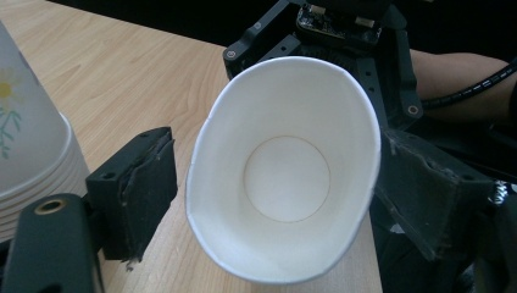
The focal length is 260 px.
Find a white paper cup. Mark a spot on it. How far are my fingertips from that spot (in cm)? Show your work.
Where the fingertips would meet: at (282, 161), depth ≈ 11.2 cm
White paper cup: at (284, 170), depth ≈ 12.3 cm
Forward = object depth − fingertip depth = 12.3 − 11.2 = 1.1 cm
Right of the fingertips ≈ 0.2 cm
Down from the fingertips ≈ 0.5 cm
Total distance = √(forward² + right² + down²) = √(1.1² + 0.2² + 0.5²) = 1.2 cm
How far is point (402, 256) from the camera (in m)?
0.27
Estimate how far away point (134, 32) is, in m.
0.43
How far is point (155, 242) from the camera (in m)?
0.21
